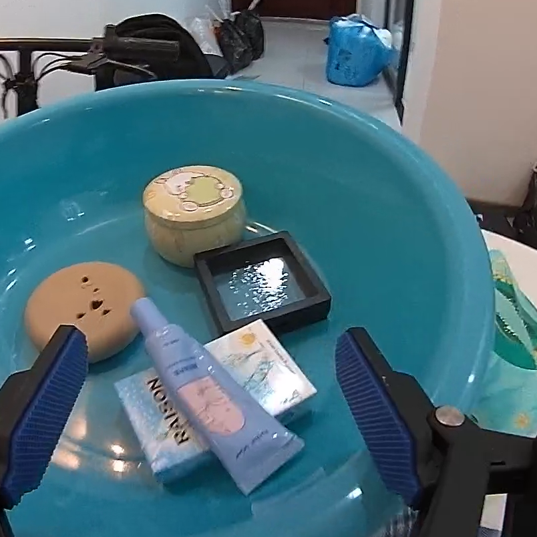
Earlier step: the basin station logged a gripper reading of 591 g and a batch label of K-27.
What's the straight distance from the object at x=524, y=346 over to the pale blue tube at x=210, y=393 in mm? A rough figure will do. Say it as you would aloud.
One hundred sixty-six millimetres

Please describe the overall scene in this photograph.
A gripper with dark blue ribbed pads reaches into a large teal basin that holds several small household items. Behind the basin, a bicycle handlebar, some dark bags and a blue plastic bag are visible in an indoor space.

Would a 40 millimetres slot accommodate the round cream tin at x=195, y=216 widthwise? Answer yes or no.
No

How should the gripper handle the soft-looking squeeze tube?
It should grip the tube gently across its body to avoid squeezing out any contents.

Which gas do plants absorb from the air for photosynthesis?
Carbon dioxide

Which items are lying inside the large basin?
A round tin, a black square frame, a tan disc, a tube and a small box.

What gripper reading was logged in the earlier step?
591 g

